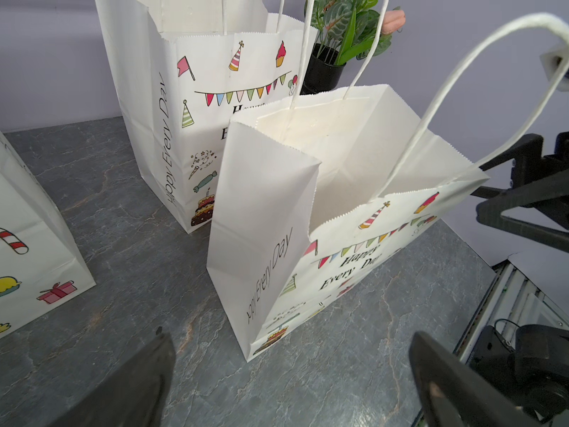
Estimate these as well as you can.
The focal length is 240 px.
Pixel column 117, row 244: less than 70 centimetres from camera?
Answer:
yep
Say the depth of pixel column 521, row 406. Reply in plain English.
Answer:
Seen from the camera, pixel column 521, row 406 lies at a depth of 31.9 centimetres.
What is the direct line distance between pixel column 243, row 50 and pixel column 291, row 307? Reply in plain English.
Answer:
In the real scene, pixel column 243, row 50 and pixel column 291, row 307 are separated by 25.3 centimetres, point to point.
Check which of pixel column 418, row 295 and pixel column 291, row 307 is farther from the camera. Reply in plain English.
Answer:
From the camera's viewpoint, the farther of pixel column 418, row 295 and pixel column 291, row 307 is pixel column 418, row 295.
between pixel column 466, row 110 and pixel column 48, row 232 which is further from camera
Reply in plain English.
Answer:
Of pixel column 466, row 110 and pixel column 48, row 232, the one with the larger depth is pixel column 466, row 110.
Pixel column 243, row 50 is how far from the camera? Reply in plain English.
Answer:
Pixel column 243, row 50 lies at roughly 25.4 centimetres from the camera.
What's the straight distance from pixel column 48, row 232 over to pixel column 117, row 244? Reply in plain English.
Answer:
Between pixel column 48, row 232 and pixel column 117, row 244, the distance is 13.9 centimetres.
